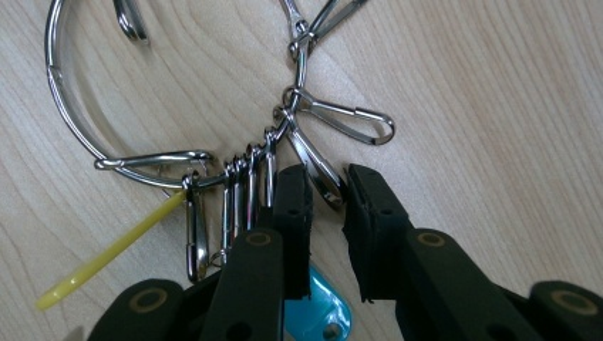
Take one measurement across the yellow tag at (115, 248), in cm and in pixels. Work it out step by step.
True size ≈ 6.7 cm
Edges: (37, 308), (185, 196)
Size in pixels = √((185 − 37)² + (308 − 196)²) = 186 px
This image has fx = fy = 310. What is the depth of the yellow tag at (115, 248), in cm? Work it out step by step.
Distance from the camera = focal length × true size ÷ size in pixels = 310 × 6.7 ÷ 186 = 11.2 cm
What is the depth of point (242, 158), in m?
0.107
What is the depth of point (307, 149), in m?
0.108
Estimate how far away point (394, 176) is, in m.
0.112
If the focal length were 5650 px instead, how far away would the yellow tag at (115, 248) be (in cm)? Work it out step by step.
Distance from the camera = focal length × true size ÷ size in pixels = 5650 × 6.7 ÷ 186 = 203.5 cm
